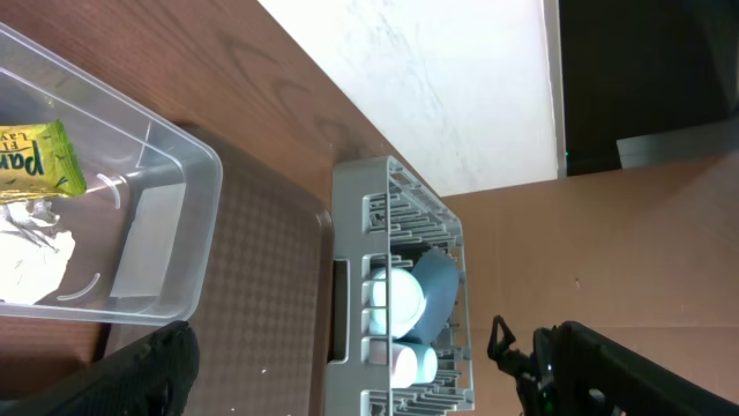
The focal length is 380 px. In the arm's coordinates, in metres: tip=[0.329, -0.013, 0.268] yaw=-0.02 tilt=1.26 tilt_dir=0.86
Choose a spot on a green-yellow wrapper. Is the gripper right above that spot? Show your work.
Green-yellow wrapper: at (39, 165)
Where the gripper would land: left of the picture
Gap right in the picture ~ 0.003 m
Gap up in the picture ~ 0.101 m
Picture right, in the arm's axes = (cos(yaw), sin(yaw)) = (cos(-0.02), sin(-0.02)) = (1.000, -0.020)
Picture up, in the arm's axes = (-sin(yaw), cos(yaw)) = (0.020, 1.000)
Move = gap right * picture right + gap up * picture up = 0.003 * (1.000, -0.020) + 0.101 * (0.020, 1.000) = (0.005, 0.101) m
Goal = tip + move = (0.329, -0.013) + (0.005, 0.101) = (0.334, 0.088) m
Distance to move = sqrt(0.005**2 + 0.101**2) = 0.101 m
Lined up (within 0.02 m)? 0.101 >= 0.02, so no
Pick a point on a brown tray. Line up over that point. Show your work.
Brown tray: at (262, 313)
Where the gripper would land: left of the picture
Gap right in the picture ~ 0.265 m
Gap up in the picture ~ 0.039 m
Picture right, in the arm's axes = (cos(yaw), sin(yaw)) = (cos(-0.02), sin(-0.02)) = (1.000, -0.020)
Picture up, in the arm's axes = (-sin(yaw), cos(yaw)) = (0.020, 1.000)
Move = gap right * picture right + gap up * picture up = 0.265 * (1.000, -0.020) + 0.039 * (0.020, 1.000) = (0.266, 0.034) m
Goal = tip + move = (0.329, -0.013) + (0.266, 0.034) = (0.595, 0.021) m
Distance to move = sqrt(0.266**2 + 0.034**2) = 0.268 m
Lined up already (within 0.02 m)? 0.268 >= 0.02, so no
